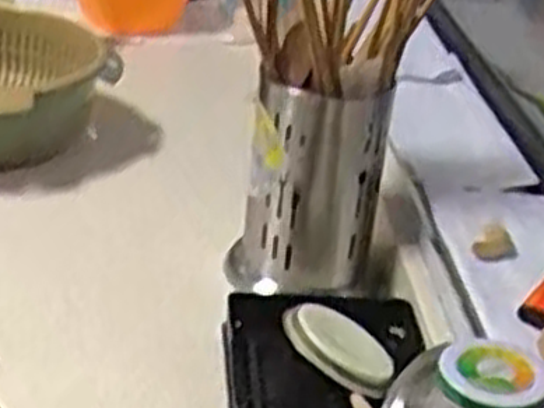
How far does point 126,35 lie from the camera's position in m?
1.28

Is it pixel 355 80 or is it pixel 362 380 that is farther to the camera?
pixel 355 80

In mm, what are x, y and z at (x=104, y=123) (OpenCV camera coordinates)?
(-157, -75, 1014)

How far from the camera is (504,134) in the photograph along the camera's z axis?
90.9cm

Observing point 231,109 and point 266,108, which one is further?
point 231,109

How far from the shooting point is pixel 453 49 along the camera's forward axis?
1.10 metres

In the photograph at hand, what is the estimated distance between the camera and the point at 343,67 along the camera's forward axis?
77.5cm

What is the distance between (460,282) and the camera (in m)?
0.70

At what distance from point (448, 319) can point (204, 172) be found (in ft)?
2.04

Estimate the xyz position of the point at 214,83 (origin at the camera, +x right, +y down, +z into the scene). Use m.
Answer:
(-0.069, -0.146, 1.312)

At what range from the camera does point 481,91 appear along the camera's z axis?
992 millimetres

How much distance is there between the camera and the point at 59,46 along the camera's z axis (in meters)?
1.00

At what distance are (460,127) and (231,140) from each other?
15.33 inches

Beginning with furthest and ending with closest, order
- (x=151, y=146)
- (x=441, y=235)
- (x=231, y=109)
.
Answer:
(x=231, y=109), (x=151, y=146), (x=441, y=235)

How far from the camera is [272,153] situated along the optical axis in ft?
2.52

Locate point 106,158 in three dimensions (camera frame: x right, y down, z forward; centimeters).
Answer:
(-14.9, -4.1, 98.0)

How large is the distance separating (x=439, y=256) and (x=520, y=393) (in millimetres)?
294

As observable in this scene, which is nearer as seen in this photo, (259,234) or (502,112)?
(259,234)

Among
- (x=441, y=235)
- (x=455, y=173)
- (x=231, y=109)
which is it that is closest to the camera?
(x=441, y=235)

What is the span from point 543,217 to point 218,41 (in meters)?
0.63

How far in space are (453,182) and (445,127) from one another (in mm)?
94

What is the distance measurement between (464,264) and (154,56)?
2.535ft

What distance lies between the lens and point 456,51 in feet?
3.59
